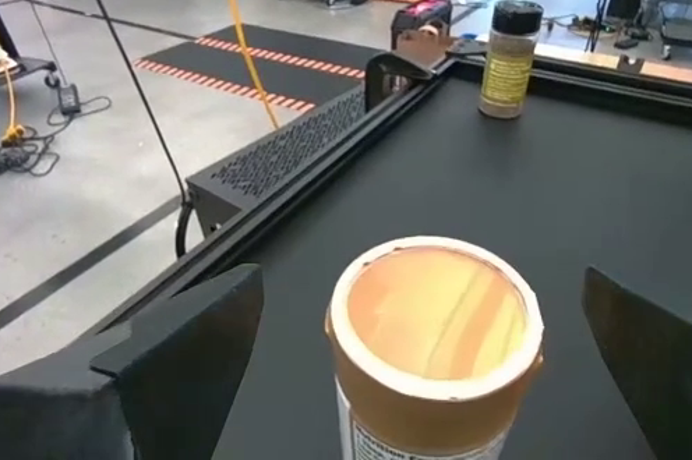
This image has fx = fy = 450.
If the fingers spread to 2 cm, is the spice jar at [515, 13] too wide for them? Yes.
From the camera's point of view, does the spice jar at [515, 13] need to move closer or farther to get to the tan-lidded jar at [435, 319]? closer
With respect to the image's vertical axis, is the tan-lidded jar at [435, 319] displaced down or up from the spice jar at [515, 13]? down
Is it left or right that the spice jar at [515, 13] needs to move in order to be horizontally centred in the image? left
